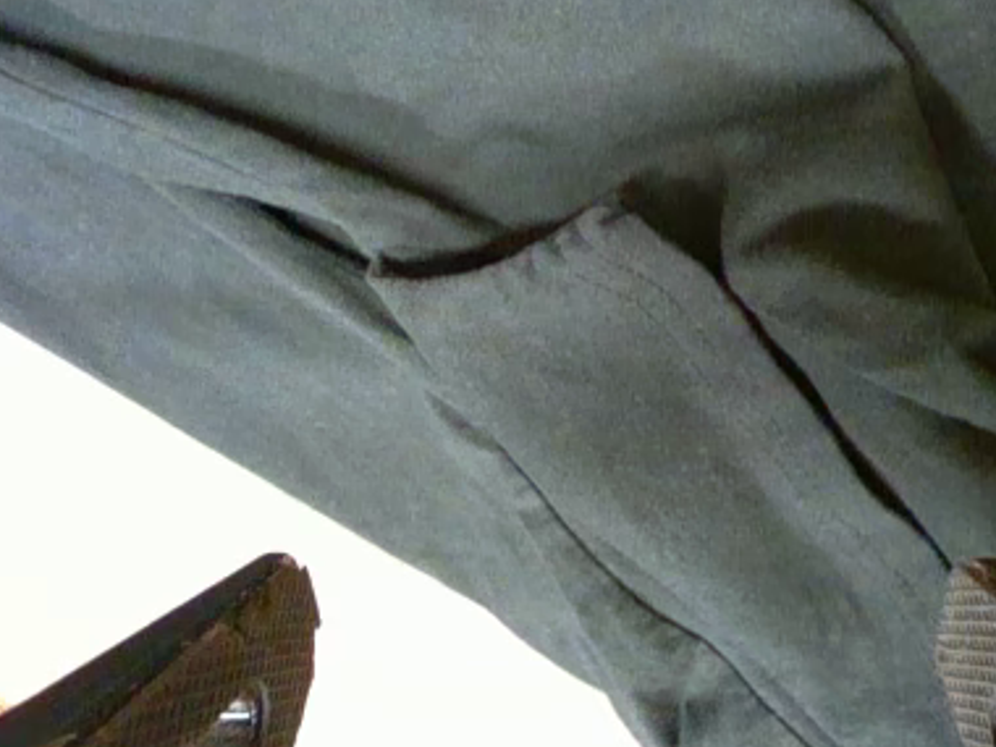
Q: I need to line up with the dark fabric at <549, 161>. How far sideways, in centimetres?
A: Left by 1.9 cm.
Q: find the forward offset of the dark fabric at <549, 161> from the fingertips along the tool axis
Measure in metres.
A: 0.128 m.
